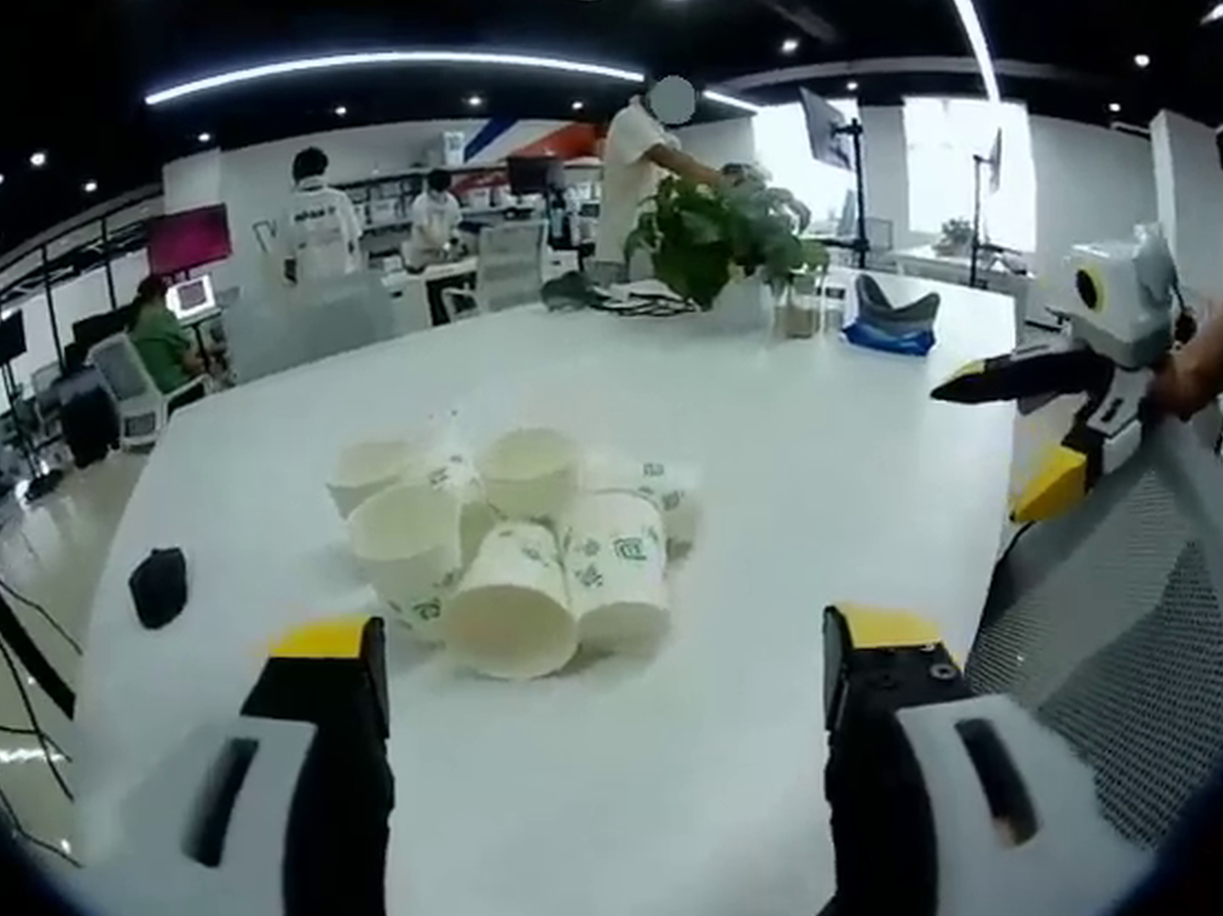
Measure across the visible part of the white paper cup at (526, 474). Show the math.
Physical size ≈ 6.3 cm
Opposite edges: (481, 474), (578, 474)
Size in the image = 578 − 481 = 97 px
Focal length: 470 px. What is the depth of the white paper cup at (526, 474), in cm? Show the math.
Distance = focal length × physical size ÷ size in the image = 470 × 6.3 ÷ 97 = 30.5 cm
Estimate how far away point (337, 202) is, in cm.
192.9
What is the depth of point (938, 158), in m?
3.794
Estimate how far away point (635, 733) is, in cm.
19.6
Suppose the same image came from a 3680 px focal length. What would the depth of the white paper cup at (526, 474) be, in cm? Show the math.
Distance = focal length × physical size ÷ size in the image = 3680 × 6.3 ÷ 97 = 239.0 cm
